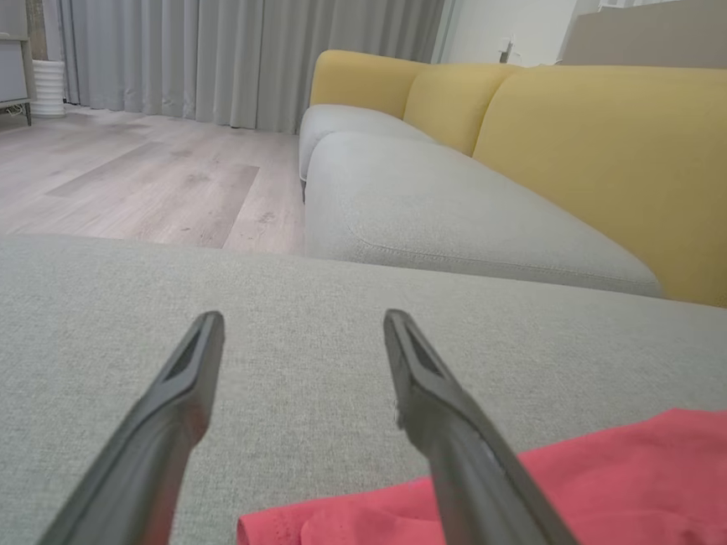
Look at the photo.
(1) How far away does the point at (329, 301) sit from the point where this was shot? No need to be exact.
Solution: about 34 cm
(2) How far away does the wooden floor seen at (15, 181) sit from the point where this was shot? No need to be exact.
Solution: about 144 cm
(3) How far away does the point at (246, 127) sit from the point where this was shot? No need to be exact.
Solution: about 346 cm
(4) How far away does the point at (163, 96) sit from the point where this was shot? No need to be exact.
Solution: about 326 cm
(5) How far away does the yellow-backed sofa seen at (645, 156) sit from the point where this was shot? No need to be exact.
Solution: about 89 cm
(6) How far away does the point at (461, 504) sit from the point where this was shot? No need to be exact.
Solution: about 7 cm
